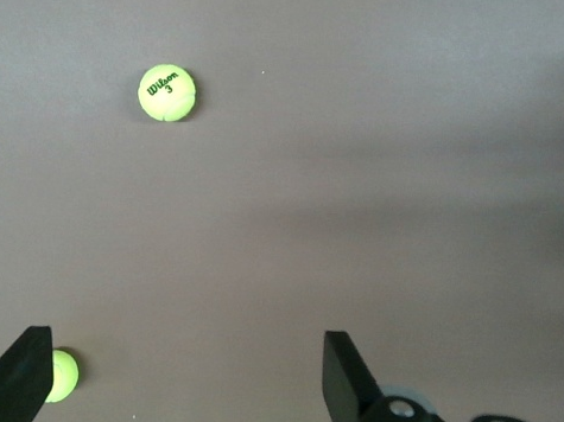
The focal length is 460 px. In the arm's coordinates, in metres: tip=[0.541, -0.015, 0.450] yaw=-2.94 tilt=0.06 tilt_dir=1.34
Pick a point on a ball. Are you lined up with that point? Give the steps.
Ball: at (168, 88)
Where the gripper would land: (217, 182)
Gap right in the image ≈ -0.053 m
Gap up in the image ≈ 0.120 m
Image right, in the arm's axes = (cos(yaw), sin(yaw)) = (cos(-2.94), sin(-2.94)) = (-0.980, -0.200)
Image up, in the arm's axes = (-sin(yaw), cos(yaw)) = (0.200, -0.980)
Move = gap right · image right + gap up · image up = -0.053 · (-0.980, -0.200) + 0.120 · (0.200, -0.980) = (0.076, -0.107) m
Goal = tip + move = (0.541, -0.015) + (0.076, -0.107) = (0.617, -0.122) m
Length of the move = √(0.076² + (-0.107)²) = 0.131 m
Lined up (within 0.02 m)? 0.131 ≥ 0.02, so no
